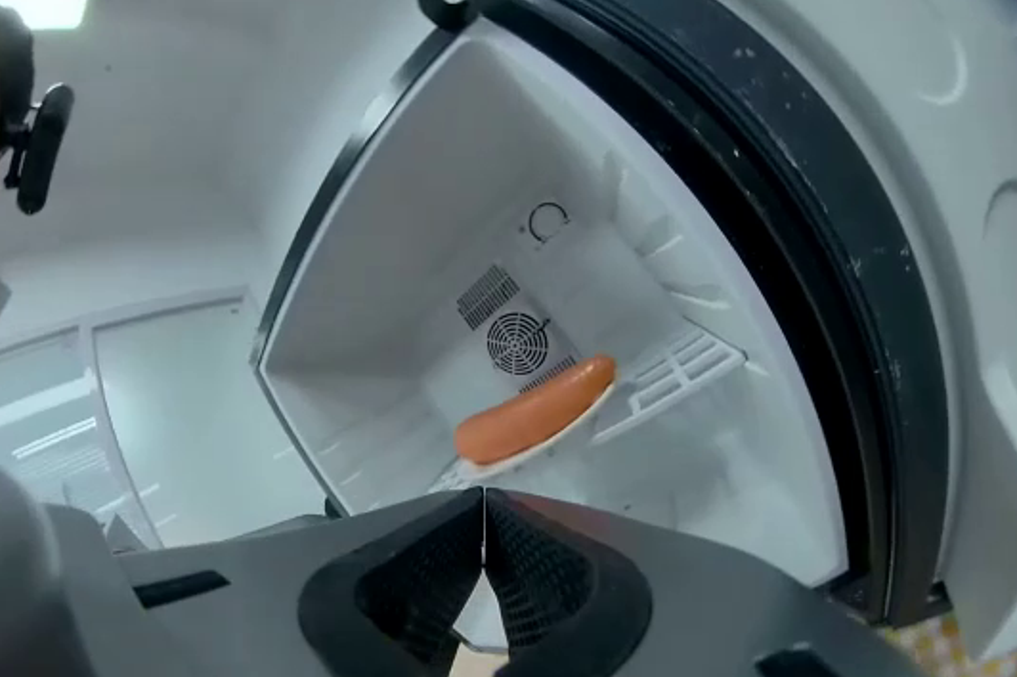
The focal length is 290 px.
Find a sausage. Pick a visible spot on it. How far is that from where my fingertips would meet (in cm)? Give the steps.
Where the fingertips would meet: pixel (469, 487), depth ≈ 10.7 cm
Sausage: pixel (534, 408), depth ≈ 21.9 cm
Ahead = object depth - fingertip depth = 21.9 - 10.7 = 11.2 cm
Right of the fingertips ≈ 4.3 cm
Down from the fingertips ≈ -0.9 cm
Total distance = √(ahead² + right² + down²) = √(11.2² + 4.3² + (-0.9)²) = 12.0 cm
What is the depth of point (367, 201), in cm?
18.9
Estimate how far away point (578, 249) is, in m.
0.309
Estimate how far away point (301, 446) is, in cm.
27.9
